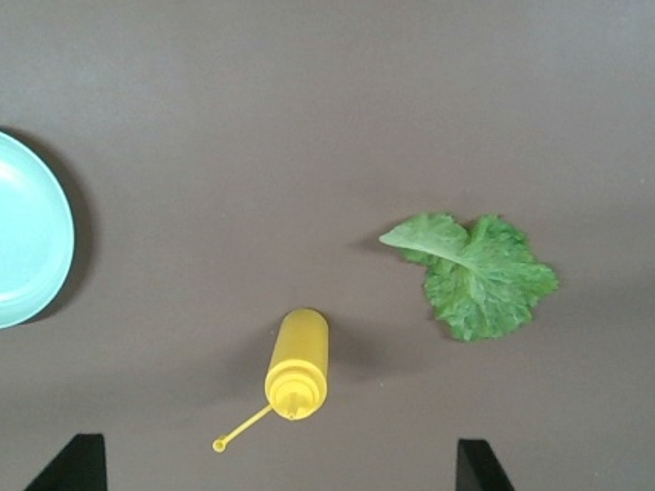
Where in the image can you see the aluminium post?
No aluminium post visible.
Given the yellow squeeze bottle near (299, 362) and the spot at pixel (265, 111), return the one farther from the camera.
The spot at pixel (265, 111).
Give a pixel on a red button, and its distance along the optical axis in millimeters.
Not found.
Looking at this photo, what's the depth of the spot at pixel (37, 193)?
563 mm.
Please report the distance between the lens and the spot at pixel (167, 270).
583 mm.
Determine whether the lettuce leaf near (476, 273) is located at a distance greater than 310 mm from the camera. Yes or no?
Yes.
